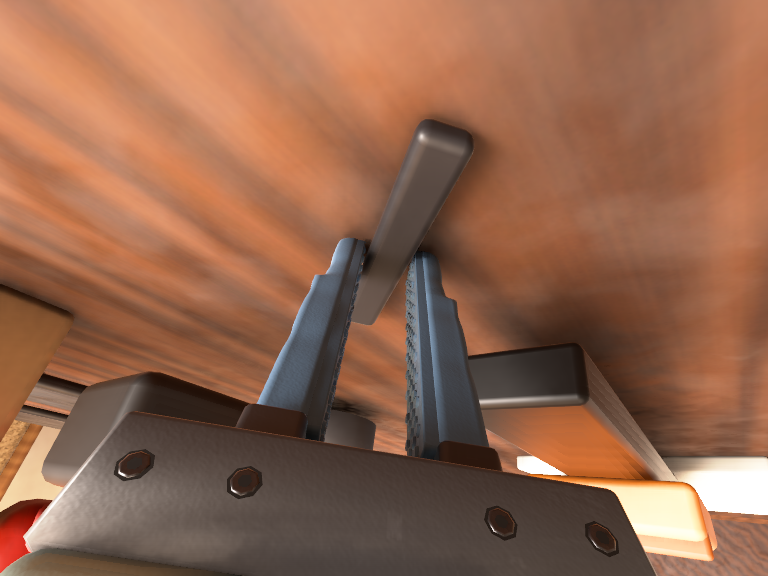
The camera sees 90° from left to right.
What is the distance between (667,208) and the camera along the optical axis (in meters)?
0.127

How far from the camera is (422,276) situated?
0.469 ft

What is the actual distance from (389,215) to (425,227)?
1.4 centimetres

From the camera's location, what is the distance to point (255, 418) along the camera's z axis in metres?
0.072

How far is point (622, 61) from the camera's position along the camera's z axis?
9.1 centimetres

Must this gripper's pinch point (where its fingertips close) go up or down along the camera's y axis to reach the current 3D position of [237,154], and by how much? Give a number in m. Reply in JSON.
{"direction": "up", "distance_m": 0.035}

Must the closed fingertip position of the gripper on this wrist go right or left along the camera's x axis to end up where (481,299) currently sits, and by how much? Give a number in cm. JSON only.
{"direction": "right", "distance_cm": 4.8}

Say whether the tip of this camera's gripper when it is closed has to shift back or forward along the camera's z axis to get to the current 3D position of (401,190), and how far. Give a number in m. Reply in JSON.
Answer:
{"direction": "back", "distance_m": 0.045}

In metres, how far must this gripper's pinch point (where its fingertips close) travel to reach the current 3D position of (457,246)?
0.031

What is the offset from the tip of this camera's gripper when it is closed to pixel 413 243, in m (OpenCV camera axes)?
(0.010, -0.006, -0.023)

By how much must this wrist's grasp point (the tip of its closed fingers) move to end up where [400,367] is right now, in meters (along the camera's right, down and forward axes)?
(0.011, 0.072, 0.125)

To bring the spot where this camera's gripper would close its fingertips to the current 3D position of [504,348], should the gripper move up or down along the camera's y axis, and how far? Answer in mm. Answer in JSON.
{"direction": "down", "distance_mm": 49}

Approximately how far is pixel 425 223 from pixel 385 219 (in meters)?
0.014

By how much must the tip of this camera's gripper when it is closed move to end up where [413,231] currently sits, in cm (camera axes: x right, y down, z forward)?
(1.0, -0.9, -2.9)

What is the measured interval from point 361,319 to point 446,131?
12.1cm

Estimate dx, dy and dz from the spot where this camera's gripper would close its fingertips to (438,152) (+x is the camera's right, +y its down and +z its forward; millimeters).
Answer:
(14, -27, -60)

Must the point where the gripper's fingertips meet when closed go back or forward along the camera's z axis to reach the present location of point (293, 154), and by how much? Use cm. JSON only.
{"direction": "back", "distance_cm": 3.9}

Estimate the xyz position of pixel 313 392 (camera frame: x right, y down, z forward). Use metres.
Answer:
(-0.015, 0.023, 0.084)

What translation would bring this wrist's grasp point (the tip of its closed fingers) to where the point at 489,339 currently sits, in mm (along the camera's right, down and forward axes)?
(62, 42, 62)

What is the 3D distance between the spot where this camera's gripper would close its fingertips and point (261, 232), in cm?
5.7
